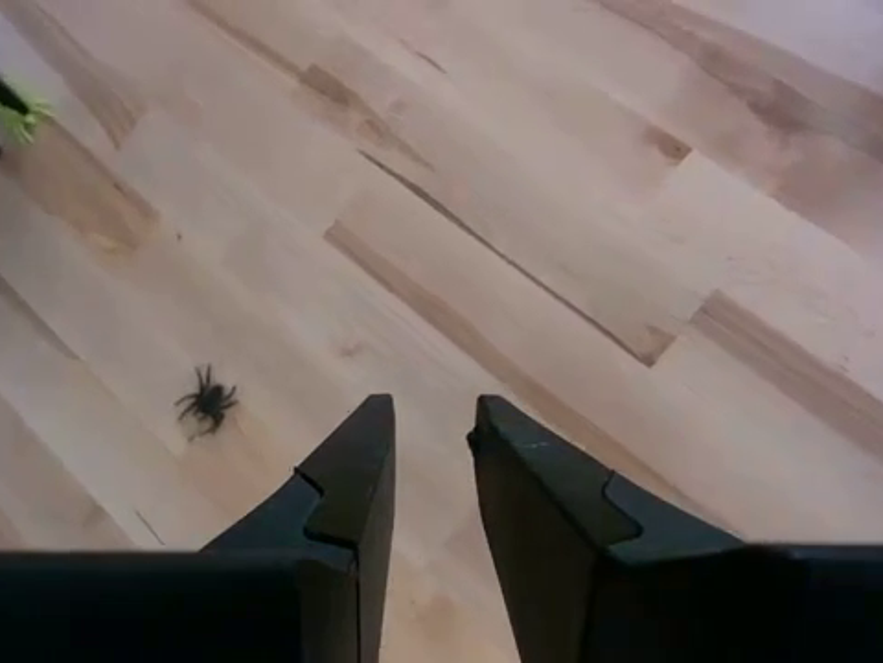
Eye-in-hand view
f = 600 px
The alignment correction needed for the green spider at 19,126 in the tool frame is 0.228 m to the left and 0.046 m up.
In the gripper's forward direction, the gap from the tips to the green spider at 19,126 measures 0.271 m.
